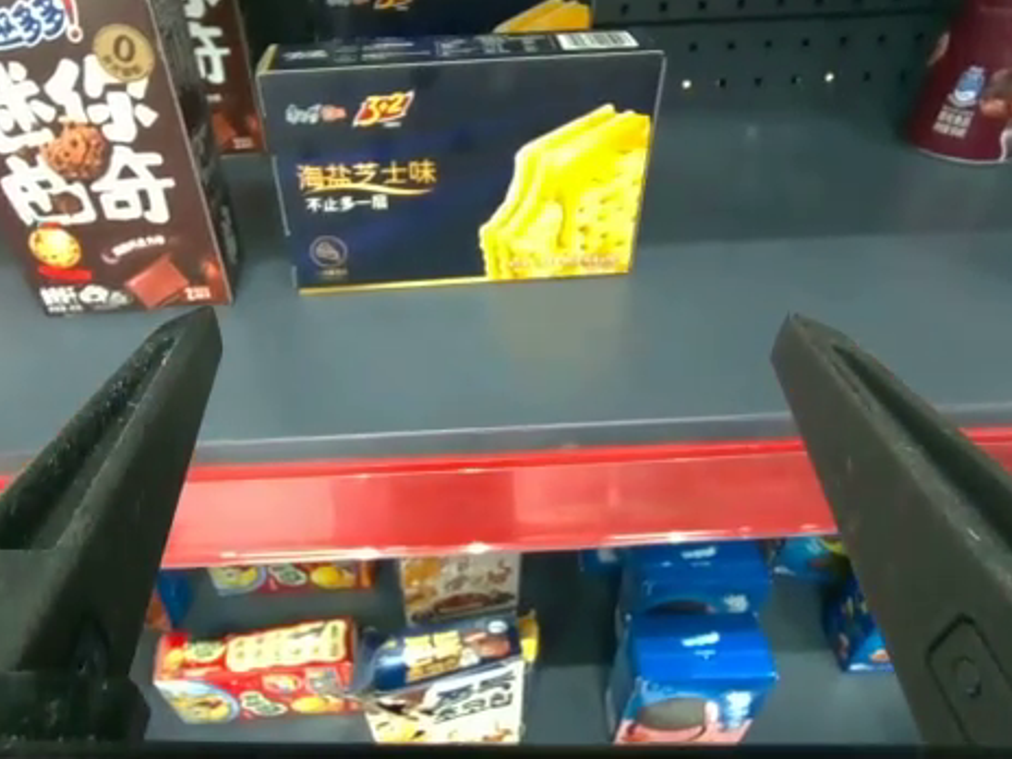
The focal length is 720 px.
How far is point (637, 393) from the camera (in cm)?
28.6
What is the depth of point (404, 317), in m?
0.323
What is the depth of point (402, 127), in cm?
28.7
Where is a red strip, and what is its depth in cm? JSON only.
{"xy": [485, 487], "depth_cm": 26.8}
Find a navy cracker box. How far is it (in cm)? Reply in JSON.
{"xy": [463, 169], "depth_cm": 30.1}
